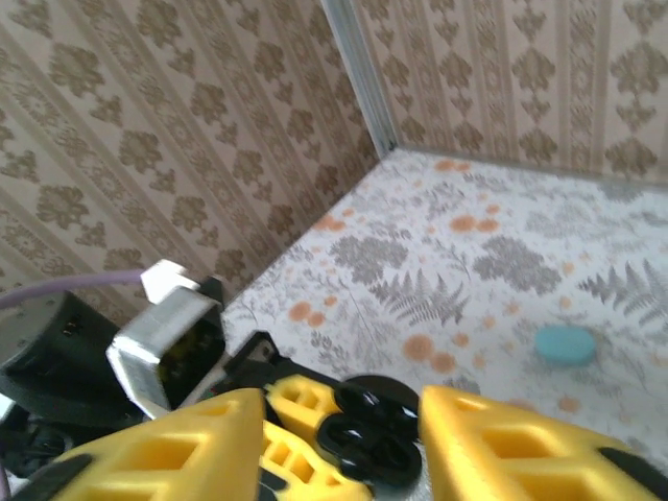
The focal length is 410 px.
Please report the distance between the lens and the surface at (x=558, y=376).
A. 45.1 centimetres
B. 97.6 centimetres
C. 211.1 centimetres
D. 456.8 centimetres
A
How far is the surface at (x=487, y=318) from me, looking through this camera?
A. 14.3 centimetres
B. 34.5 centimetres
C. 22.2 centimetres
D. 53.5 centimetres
D
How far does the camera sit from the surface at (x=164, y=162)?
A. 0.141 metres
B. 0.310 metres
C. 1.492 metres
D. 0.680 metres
D
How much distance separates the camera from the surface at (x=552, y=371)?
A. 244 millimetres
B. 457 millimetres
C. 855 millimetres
B
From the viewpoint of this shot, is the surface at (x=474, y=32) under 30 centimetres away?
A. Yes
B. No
B
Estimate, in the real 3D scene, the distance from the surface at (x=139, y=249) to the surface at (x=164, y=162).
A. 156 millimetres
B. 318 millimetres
A
